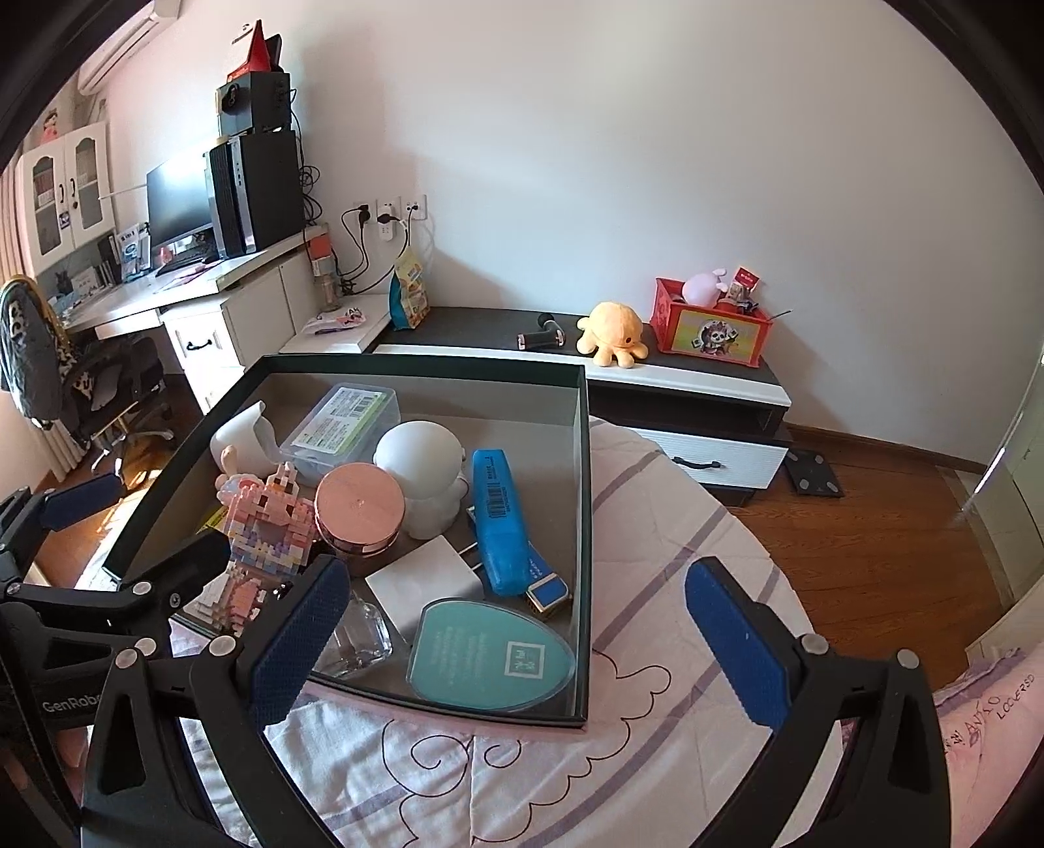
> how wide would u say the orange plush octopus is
16.0 cm
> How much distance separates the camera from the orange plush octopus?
96.0 cm
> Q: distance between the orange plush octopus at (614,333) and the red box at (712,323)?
29.6 cm
